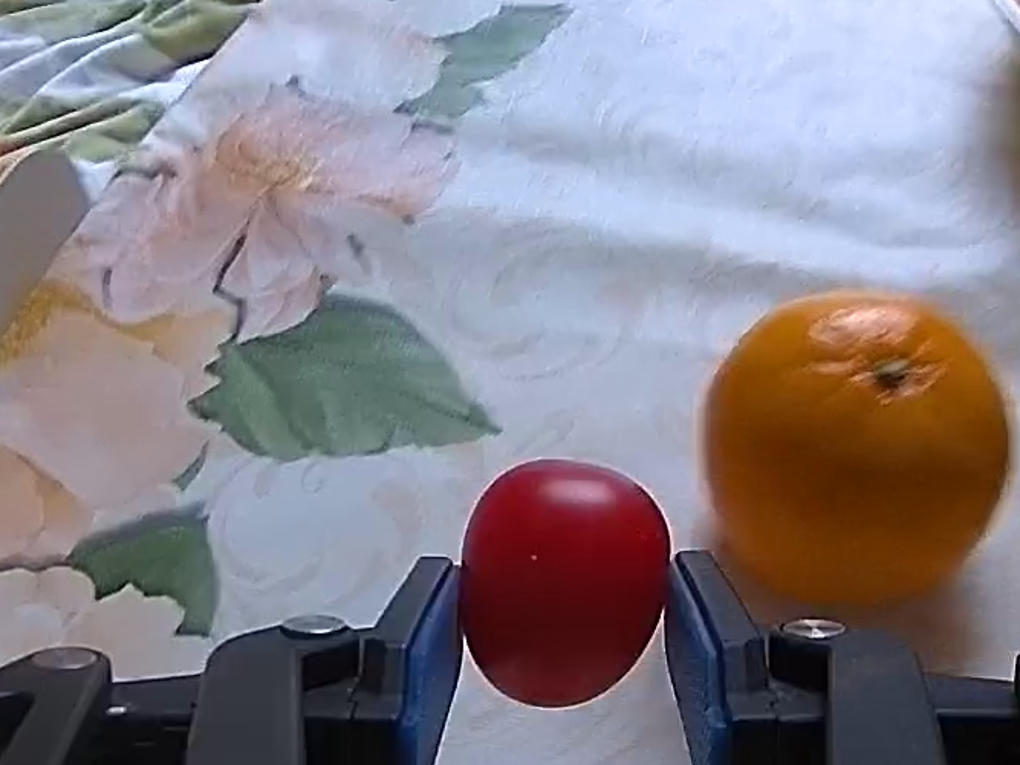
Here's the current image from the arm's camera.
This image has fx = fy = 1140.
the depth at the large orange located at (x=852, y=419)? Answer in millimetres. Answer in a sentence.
In camera coordinates, the large orange located at (x=852, y=419) has a depth of 183 millimetres.
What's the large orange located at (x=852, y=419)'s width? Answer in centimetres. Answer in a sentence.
From the image, the width of the large orange located at (x=852, y=419) is estimated at 5.4 centimetres.
